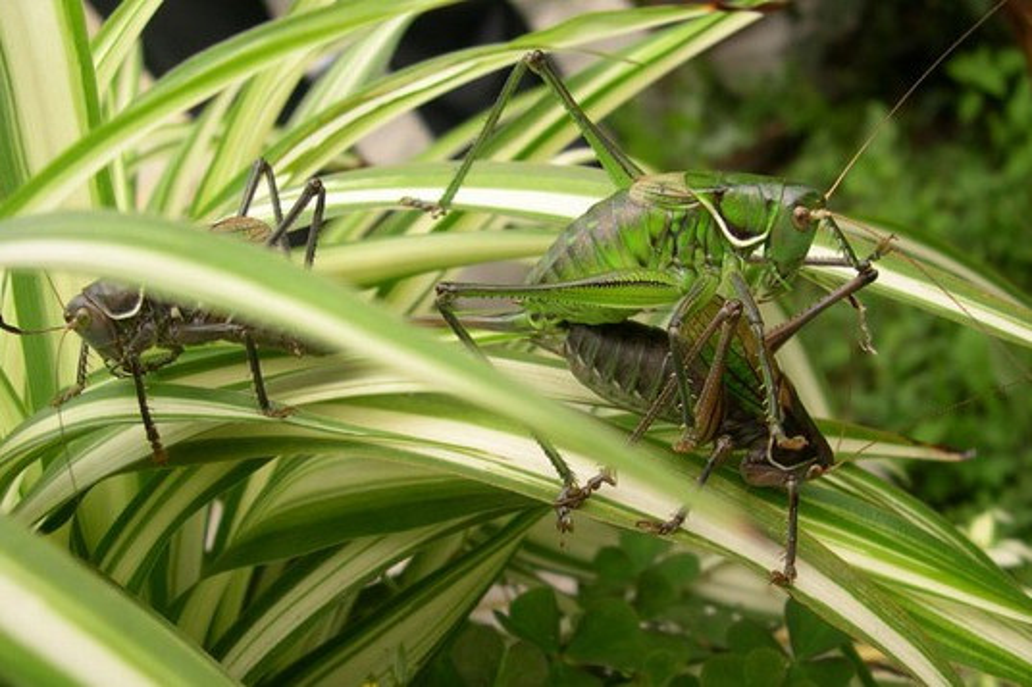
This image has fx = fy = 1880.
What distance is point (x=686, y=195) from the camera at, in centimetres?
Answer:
About 19.5 centimetres
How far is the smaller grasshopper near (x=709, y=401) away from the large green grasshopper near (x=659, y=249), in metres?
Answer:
About 0.025 metres
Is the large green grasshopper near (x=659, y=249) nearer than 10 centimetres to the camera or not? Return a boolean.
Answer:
False
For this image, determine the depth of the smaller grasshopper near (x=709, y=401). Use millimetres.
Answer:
About 177 millimetres
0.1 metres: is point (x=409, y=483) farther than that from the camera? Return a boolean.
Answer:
True
